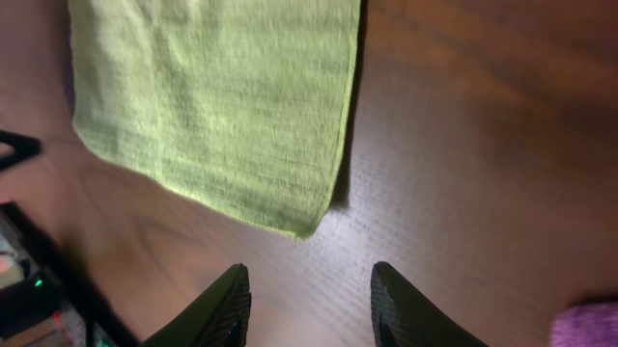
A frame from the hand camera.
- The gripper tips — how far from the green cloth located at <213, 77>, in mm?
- 169 mm.
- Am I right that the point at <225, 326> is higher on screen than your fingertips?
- No.
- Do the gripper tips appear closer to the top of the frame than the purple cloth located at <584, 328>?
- Yes.
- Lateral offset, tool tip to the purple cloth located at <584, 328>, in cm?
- Looks like 11.0 cm to the right.
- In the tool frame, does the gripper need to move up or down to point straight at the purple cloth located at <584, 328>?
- Shift down.
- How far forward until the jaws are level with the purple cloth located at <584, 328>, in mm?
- 15 mm ahead.
